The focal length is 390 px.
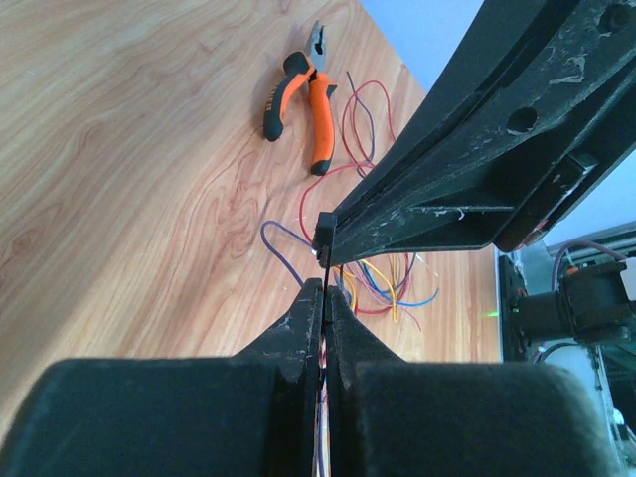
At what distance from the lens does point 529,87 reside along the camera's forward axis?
0.118 m

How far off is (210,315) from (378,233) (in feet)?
0.357

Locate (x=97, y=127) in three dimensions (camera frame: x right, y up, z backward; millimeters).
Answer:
(-112, 57, -190)

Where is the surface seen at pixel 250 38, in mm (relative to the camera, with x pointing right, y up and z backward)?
(-58, 161, -303)

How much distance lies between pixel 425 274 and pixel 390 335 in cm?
10.0

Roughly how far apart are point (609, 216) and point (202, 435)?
35.93 inches

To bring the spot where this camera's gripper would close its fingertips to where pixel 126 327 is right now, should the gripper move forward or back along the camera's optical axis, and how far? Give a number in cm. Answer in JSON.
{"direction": "forward", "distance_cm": 2.3}

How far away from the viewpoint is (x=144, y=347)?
175 millimetres

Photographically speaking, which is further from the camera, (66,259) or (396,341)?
(396,341)

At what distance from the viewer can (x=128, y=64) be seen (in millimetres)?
215

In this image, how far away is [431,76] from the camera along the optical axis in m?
0.607

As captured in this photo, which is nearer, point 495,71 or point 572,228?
point 495,71

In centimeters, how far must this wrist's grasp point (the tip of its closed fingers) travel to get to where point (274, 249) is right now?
10.8

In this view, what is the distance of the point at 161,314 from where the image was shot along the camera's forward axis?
7.28 inches

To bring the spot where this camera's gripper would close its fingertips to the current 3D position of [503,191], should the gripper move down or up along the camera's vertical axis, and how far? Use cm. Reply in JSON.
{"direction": "up", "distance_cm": 3.9}

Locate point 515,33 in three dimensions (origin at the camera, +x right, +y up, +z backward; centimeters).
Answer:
(6.1, 6.6, -12.1)

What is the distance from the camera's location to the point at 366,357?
0.260 ft

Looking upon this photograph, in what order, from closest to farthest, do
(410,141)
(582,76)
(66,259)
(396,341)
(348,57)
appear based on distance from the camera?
(582,76), (410,141), (66,259), (396,341), (348,57)

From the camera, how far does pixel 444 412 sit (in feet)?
0.105

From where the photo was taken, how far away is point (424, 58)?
59.1cm

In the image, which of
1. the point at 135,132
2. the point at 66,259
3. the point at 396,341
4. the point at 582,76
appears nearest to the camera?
the point at 582,76

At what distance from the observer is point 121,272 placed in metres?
0.178

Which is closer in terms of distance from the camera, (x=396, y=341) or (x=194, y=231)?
(x=194, y=231)

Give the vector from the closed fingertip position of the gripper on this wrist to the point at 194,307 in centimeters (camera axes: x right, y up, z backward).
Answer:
(-6.6, -1.5, -4.9)

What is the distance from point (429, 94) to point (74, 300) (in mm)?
163

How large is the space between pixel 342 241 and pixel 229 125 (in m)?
0.157

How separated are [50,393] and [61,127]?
0.187 metres
